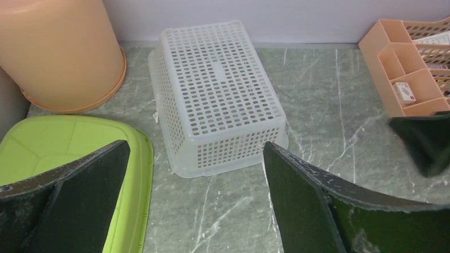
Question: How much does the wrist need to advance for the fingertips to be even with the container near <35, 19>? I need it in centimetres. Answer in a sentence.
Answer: For the fingertips to be even with the container near <35, 19>, the arm must advance 25.9 centimeters.

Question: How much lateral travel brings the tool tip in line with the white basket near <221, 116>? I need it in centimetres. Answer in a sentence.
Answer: The arm's lateral step to align the jaws with the white basket is 3.4 centimeters to the right.

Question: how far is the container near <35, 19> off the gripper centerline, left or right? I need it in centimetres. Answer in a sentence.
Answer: The lateral shift required before the jaws line up with the container near <35, 19> is 24.9 centimeters to the left.

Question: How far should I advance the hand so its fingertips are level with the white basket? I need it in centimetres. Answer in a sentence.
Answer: Along the tool axis, the white basket sits beyond the tool tip by 20.9 centimeters.

